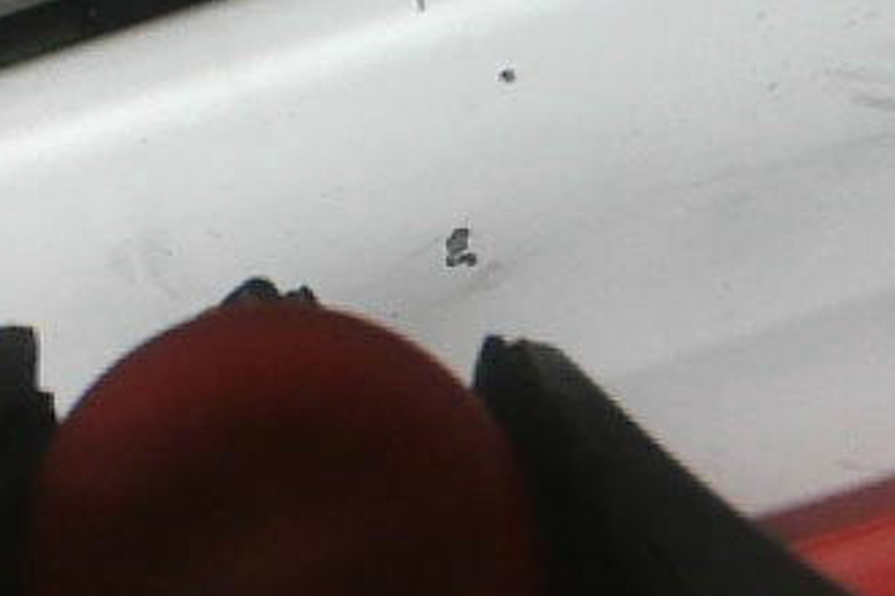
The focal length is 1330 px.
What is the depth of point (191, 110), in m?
0.266
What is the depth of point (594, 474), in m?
0.093
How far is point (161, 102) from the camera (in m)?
0.267
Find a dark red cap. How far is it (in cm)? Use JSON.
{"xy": [284, 559], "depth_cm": 9.5}
